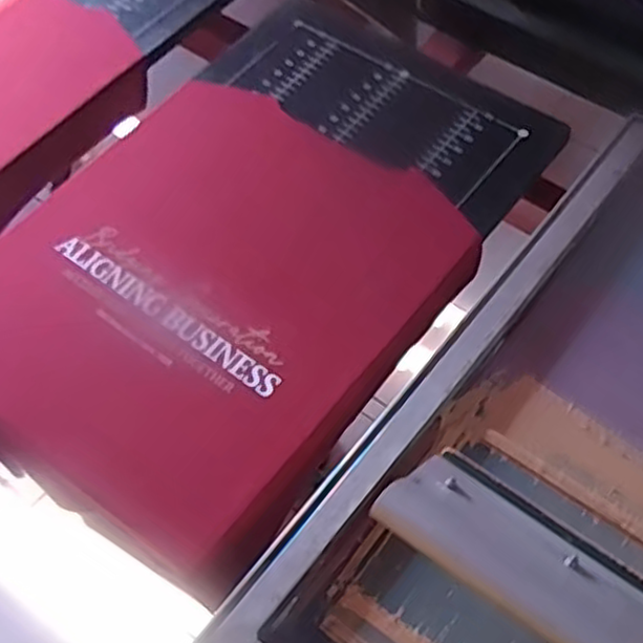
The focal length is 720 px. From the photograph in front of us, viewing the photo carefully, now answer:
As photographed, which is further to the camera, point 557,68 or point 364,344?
point 557,68

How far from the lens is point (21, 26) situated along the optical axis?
3.151 feet

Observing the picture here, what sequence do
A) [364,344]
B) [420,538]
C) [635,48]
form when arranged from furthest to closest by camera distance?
1. [635,48]
2. [364,344]
3. [420,538]

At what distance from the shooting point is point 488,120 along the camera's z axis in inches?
31.35

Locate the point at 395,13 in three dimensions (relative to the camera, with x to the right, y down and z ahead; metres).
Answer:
(0.210, -0.787, 1.958)

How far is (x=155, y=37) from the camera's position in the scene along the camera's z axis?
0.92m

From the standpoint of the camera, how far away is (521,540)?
1.578ft

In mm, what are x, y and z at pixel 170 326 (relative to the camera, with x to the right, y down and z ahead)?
(-136, 9, 711)

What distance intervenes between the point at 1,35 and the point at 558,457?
0.81m

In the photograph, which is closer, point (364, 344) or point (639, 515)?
point (639, 515)

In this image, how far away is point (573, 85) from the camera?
2.964ft

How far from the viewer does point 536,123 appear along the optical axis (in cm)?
78.0

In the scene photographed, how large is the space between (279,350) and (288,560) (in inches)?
8.01

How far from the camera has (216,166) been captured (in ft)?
2.64

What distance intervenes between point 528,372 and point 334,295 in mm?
195

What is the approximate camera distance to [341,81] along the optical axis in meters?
0.86

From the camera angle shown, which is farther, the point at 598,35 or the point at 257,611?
the point at 598,35

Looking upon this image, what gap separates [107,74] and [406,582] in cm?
65.5

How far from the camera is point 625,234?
0.69m

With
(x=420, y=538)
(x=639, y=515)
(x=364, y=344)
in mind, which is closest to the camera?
(x=420, y=538)

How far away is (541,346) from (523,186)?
0.19 m

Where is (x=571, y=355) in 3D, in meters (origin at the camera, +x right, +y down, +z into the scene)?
(0.233, 0.031, 0.641)

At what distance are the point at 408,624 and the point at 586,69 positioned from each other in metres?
0.70
